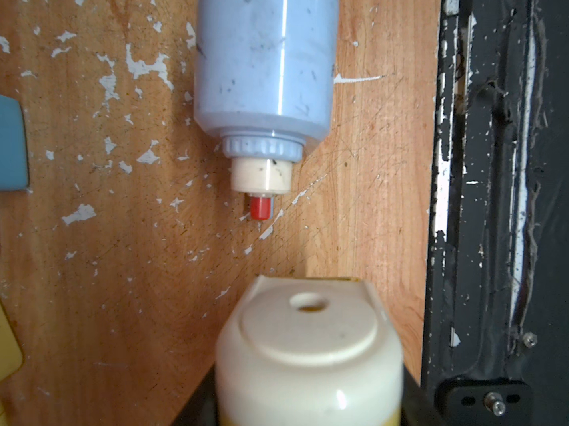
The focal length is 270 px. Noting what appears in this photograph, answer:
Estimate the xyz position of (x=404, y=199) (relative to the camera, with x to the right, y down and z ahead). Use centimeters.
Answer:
(8.3, -0.9, 17.8)

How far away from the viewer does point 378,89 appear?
0.17 metres

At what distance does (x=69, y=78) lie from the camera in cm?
17.3

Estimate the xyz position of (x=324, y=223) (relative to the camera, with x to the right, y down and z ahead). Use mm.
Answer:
(28, 6, 179)

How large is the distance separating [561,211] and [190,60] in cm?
27.5

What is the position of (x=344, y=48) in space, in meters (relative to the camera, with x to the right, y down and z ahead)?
(0.039, -0.101, 0.171)

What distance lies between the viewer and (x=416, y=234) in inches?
7.07

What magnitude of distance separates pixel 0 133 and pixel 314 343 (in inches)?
7.78

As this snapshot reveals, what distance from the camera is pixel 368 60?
0.17m

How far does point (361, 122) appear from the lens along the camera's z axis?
0.17 metres

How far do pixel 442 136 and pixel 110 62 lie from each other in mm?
218

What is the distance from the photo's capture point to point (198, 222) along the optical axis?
0.589ft

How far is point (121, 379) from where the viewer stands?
18.8 cm

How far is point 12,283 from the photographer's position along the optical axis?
0.18 meters

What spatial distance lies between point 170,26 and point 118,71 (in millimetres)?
41

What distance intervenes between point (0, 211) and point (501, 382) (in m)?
0.35

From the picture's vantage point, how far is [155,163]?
177mm

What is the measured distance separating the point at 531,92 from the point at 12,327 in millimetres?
372
